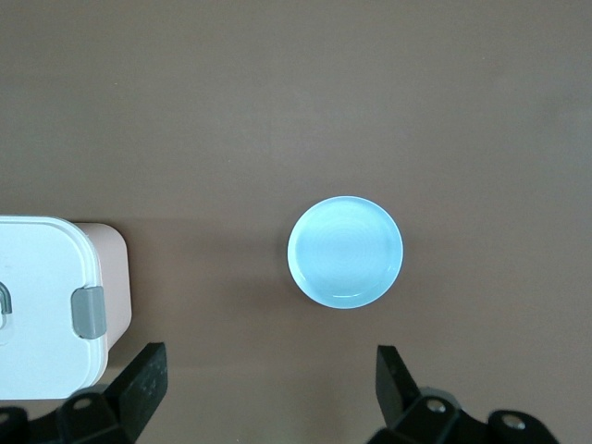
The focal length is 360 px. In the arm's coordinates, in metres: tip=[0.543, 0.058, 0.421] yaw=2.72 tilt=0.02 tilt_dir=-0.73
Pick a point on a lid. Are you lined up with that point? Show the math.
Lid: at (52, 324)
Going straight down, the gripper lands at: (293, 232)
Gap right in the image ≈ -0.303 m
Gap up in the image ≈ -0.094 m
Image right, in the arm's axes = (cos(yaw), sin(yaw)) = (cos(2.72), sin(2.72)) = (-0.912, 0.409)
Image up, in the arm's axes = (-sin(yaw), cos(yaw)) = (-0.409, -0.912)
Move = gap right × image right + gap up × image up = -0.303 × (-0.912, 0.409) + (-0.094) × (-0.409, -0.912) = (0.315, -0.038) m
Goal = tip + move = (0.543, 0.058) + (0.315, -0.038) = (0.858, 0.020) m
Distance to move = √(0.315² + (-0.038)²) = 0.317 m
Lined up (within 0.02 m)? 0.317 ≥ 0.02, so no
